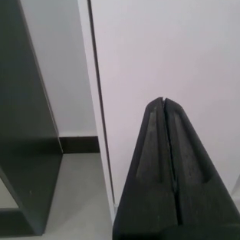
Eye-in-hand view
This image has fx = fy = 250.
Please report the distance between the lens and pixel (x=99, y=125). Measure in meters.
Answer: About 0.399 meters.
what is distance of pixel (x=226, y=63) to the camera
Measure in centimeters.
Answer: About 32.9 centimeters.
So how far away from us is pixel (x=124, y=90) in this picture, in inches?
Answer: About 14.0 inches.
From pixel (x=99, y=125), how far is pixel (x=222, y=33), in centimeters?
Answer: About 22.0 centimeters.
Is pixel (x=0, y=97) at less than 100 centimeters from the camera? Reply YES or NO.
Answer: YES.
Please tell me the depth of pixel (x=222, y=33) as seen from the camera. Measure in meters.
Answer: About 0.299 meters.
